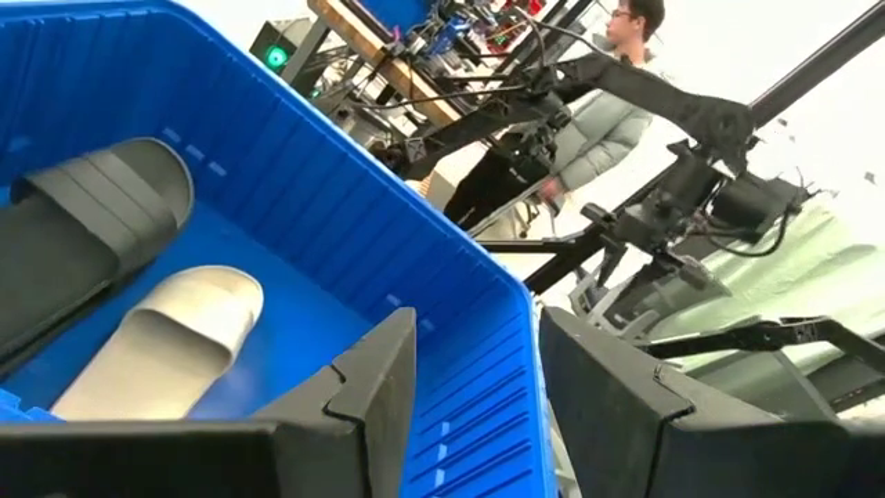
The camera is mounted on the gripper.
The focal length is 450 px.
Q: Were the light grey slide @ column 170, row 350 moved across to the gripper's other side, would it appear right of the gripper in the image?
A: Yes.
Q: If you swept your eyes down from the top edge of the picture, which of the light grey slide @ column 170, row 350 or the dark slide @ column 97, row 215 would you come to first?
A: The dark slide.
Q: Stitching this image onto the right end of a panorama, would the dark slide @ column 97, row 215 sit nearer the stitch line than the far edge?
A: Yes.
